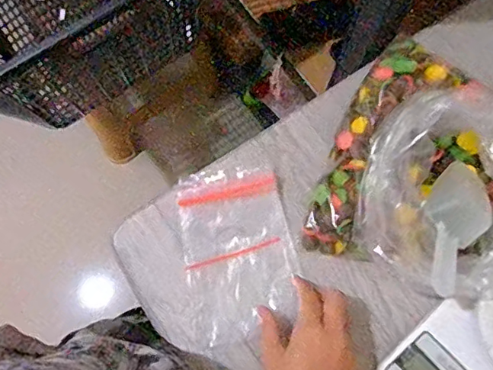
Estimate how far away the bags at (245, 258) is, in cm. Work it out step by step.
Endpoints: (206, 178), (248, 339)
Physical span ≈ 16.3 cm
Span in pixels = √((248 - 206)² + (339 - 178)²) = 166 px
Focal length ≈ 510 px
Distance from the camera = focal length · physical span / span in pixels = 510 · 16.3 / 166 = 50.1 cm
